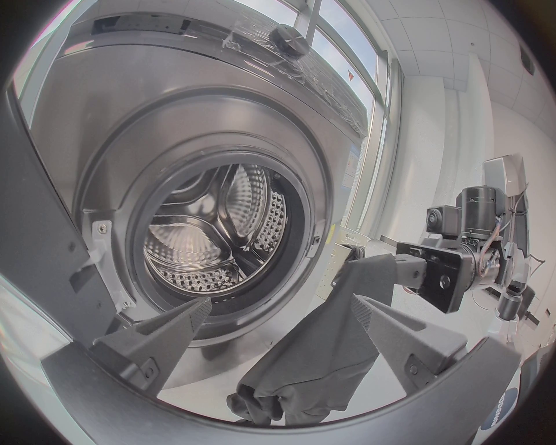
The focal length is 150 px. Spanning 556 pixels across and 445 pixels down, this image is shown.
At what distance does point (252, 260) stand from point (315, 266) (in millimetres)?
236

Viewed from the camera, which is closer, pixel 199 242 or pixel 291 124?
pixel 291 124

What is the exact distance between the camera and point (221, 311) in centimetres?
27.7

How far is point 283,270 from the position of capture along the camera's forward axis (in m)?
0.355

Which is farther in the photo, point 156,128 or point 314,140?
point 314,140

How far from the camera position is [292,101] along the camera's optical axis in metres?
0.179

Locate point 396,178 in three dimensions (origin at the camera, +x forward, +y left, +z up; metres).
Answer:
(1.851, -1.774, 0.663)

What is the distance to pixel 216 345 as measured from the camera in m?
0.269

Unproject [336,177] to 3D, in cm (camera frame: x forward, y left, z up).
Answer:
(31.1, -12.8, 9.9)

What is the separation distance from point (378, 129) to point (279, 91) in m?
2.309

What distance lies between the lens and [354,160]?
0.337 metres

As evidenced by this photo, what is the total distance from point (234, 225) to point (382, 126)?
8.034ft

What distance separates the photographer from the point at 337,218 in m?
0.382

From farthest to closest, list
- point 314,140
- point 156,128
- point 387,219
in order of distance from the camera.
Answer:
point 387,219 > point 314,140 > point 156,128

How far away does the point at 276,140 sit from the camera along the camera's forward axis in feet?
0.665

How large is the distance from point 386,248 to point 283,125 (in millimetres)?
2394

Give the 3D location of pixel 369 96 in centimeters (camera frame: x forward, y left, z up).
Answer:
(140.0, -119.1, 163.7)

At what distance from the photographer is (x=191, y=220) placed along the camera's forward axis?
441mm

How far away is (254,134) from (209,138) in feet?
0.193

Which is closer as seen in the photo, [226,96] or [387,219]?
[226,96]

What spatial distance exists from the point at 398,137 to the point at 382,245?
1650mm

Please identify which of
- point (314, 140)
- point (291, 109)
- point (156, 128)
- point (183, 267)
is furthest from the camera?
point (183, 267)

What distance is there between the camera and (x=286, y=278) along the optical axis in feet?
1.123
